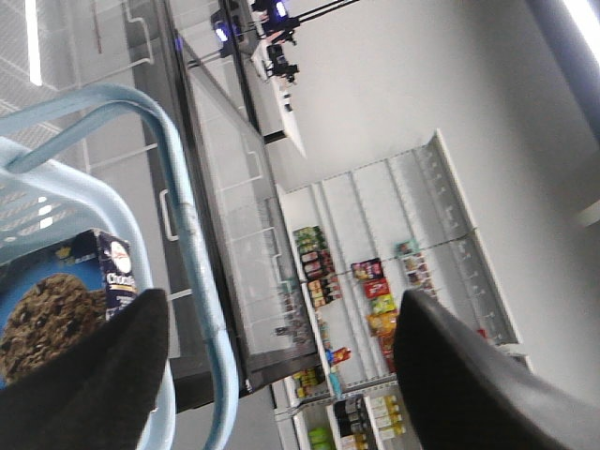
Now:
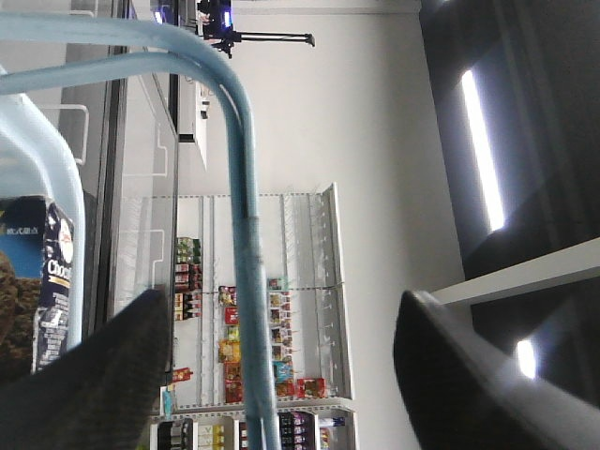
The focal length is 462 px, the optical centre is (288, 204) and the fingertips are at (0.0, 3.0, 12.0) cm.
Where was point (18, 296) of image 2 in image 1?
[93, 305]
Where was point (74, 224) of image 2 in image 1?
[130, 243]
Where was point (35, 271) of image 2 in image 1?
[99, 284]
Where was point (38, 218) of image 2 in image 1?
[93, 246]
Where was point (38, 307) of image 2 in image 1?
[107, 308]
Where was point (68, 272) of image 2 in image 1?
[129, 279]
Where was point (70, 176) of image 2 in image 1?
[120, 208]
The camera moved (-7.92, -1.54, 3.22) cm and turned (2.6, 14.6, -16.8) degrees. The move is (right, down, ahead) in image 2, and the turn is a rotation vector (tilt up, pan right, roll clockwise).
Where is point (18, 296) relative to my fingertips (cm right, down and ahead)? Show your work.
In image 1: (93, 305)
Lens distortion: small
With the camera's turn undone = (93, 305) rotated by (-2.6, -14.6, 16.8) degrees = (-97, 255)
Parallax in x = -97 - 18 = -115 px
Pixels from centre = -97 - 288 = -385 px
Depth = (focal length · move right - pixels from centre · move ahead) / parallax = (462 · (-7.92) - (-385) · 3.22) / (-115) = (-3659.04 - (-1239.7)) / (-115) = -2419.34 / (-115) = 21.0 cm
Right of the camera ≈ -12.1 cm
Down from the camera ≈ 4.1 cm
From the fingertips = (right, down, depth) - fingertips = (-12.1, 4.1, 21.0) - (0.0, 3.0, 12.0) = (-12.1, 1.1, 9.0) cm
If I closed now, would that point be between the fingertips? no
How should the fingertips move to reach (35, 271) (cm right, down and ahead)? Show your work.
In image 1: (99, 284)
Lens distortion: small
With the camera's turn undone = (99, 284) rotated by (-2.6, -14.6, 16.8) degrees = (-81, 233)
Parallax in x = -81 - 35 = -116 px
Pixels from centre = -81 - 288 = -369 px
Depth = (focal length · move right - pixels from centre · move ahead) / parallax = (462 · (-7.92) - (-369) · 3.22) / (-116) = (-3659.04 - (-1188.18)) / (-116) = -2470.86 / (-116) = 21.3 cm
Right of the camera = (x - centre x) · depth / focal length = (35 - 288) · 21.3 / 462 = -11.7 cm
Down from the camera = (y - centre y) · depth / focal length = (271 - 204) · 21.3 / 462 = 3.1 cm
From the fingertips = (right, down, depth) - fingertips = (-11.7, 3.1, 21.3) - (0.0, 3.0, 12.0) = (-11.7, 0.1, 9.3) cm
If I closed now, would that point be between the fingertips? no
